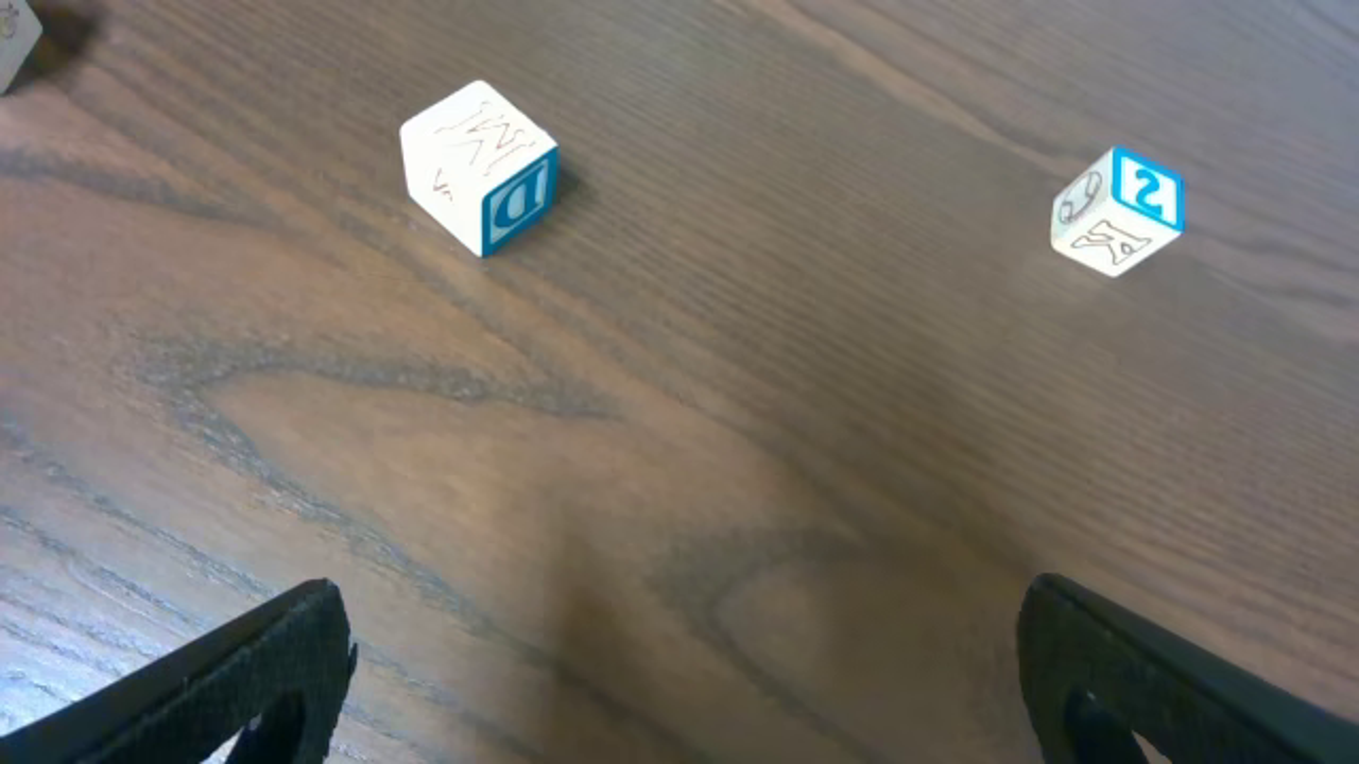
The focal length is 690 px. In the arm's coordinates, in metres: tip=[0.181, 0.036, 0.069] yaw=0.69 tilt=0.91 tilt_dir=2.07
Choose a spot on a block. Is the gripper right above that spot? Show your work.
Block: pixel (1120, 209)
Spot straight below the gripper: (594, 668)
Error right in the picture: about 0.171 m
Error up in the picture: about 0.149 m
Picture right, in the arm's axes = (cos(yaw), sin(yaw)) = (cos(0.69), sin(0.69)) = (0.771, 0.637)
Picture up, in the arm's axes = (-sin(yaw), cos(yaw)) = (-0.637, 0.771)
Move = error right * picture right + error up * picture up = 0.171 * (0.771, 0.637) + 0.149 * (-0.637, 0.771) = (0.037, 0.224) m
Target = tip + move = (0.181, 0.036) + (0.037, 0.224) = (0.218, 0.260) m
Length of the move = sqrt(0.037^2 + 0.224^2) = 0.227 m
Lined up (within 0.02 m)? 0.227 >= 0.02, so no
